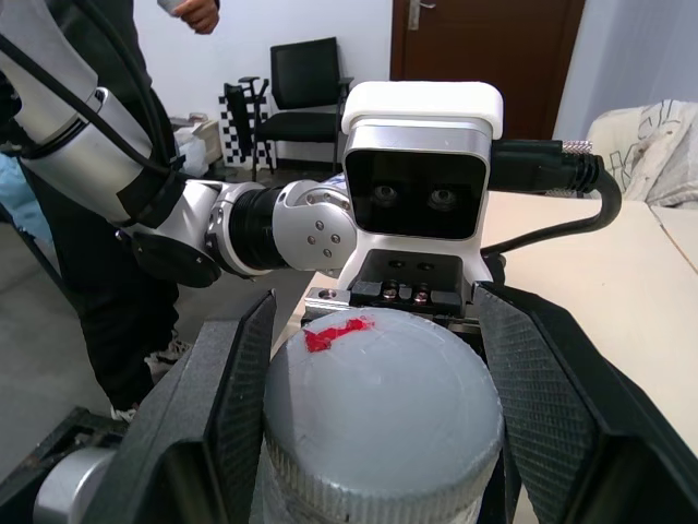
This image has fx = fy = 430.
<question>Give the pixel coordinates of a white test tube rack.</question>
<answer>No white test tube rack visible</answer>
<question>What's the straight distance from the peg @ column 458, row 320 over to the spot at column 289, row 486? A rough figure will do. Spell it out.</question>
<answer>No peg in view</answer>
